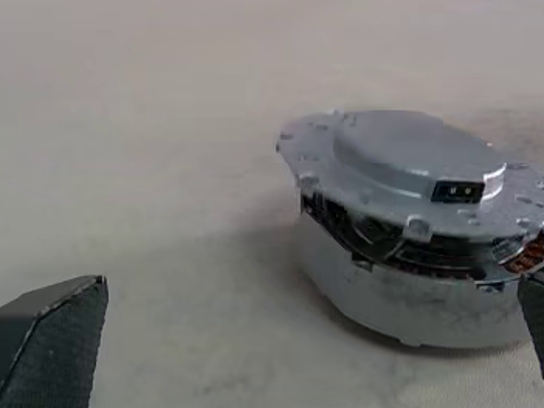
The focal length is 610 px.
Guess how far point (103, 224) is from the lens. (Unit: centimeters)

The camera is 24.6 cm from point (103, 224).

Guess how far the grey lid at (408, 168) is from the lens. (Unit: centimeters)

The camera is 18.4 cm from the grey lid at (408, 168).

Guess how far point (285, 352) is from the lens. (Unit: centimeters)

The camera is 18.6 cm from point (285, 352).

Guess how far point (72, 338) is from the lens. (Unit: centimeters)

The camera is 8.4 cm from point (72, 338).

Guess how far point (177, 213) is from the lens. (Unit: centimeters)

The camera is 25.5 cm from point (177, 213).

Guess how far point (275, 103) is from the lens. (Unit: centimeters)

The camera is 36.2 cm from point (275, 103).

